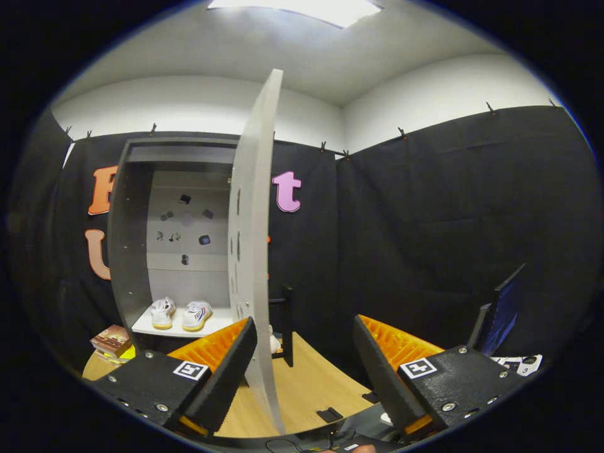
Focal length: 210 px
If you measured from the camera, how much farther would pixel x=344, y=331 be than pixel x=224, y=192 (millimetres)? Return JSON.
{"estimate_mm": 344}
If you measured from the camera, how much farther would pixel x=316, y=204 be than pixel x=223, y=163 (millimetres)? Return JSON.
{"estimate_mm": 667}
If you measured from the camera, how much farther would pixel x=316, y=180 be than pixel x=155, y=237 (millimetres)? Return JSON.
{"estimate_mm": 572}
